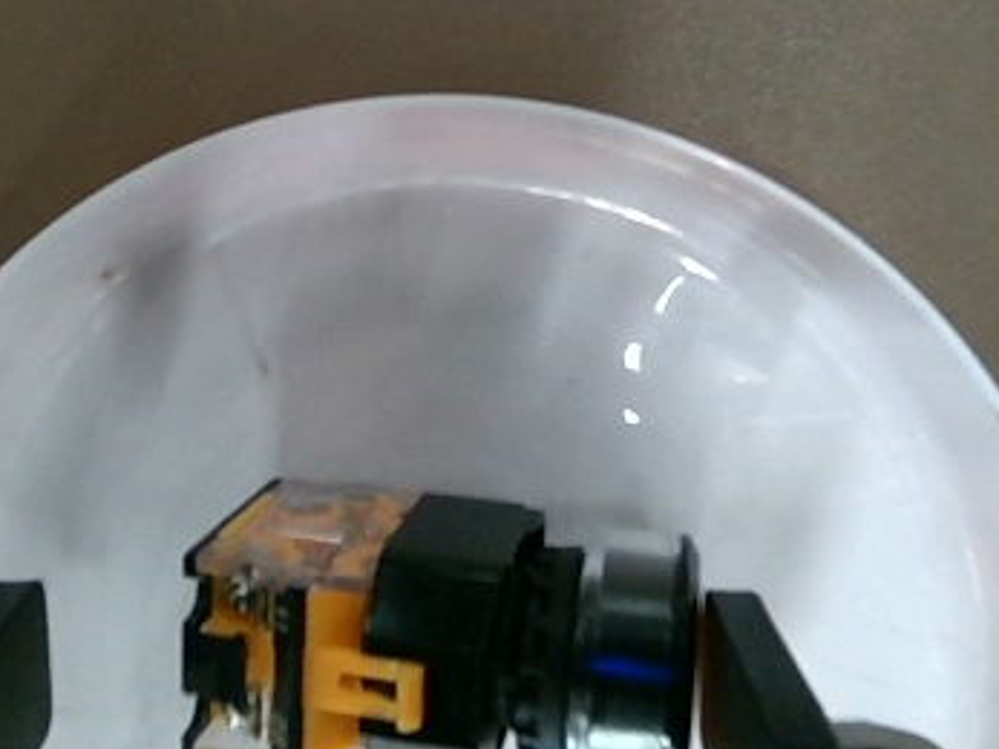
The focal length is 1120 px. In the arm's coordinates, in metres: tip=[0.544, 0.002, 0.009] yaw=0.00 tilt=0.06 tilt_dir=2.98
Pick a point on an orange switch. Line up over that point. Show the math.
Orange switch: pixel (447, 655)
Where the gripper would land: (385, 617)
Error right in the picture ≈ 0.010 m
Error up in the picture ≈ 0.007 m (measured in the arm's xy plane; from this camera angle, the point appears below the landing spot)
Picture right, in the arm's axes = (cos(yaw), sin(yaw)) = (cos(0.00), sin(0.00)) = (1.000, 0.000)
Picture up, in the arm's axes = (-sin(yaw), cos(yaw)) = (0.000, 1.000)
Move = error right × picture right + error up × picture up = 0.010 × (1.000, 0.000) + 0.007 × (0.000, 1.000) = (0.010, 0.007) m
New position = tip + move = (0.544, 0.002) + (0.010, 0.007) = (0.554, 0.009) m
Distance to move = √(0.010² + 0.007²) = 0.012 m
Lined up before moving (within 0.02 m)? 0.012 < 0.02, so yes
